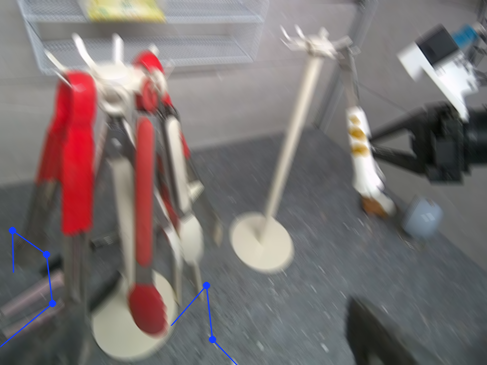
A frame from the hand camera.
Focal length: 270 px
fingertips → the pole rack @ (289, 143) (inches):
13.8
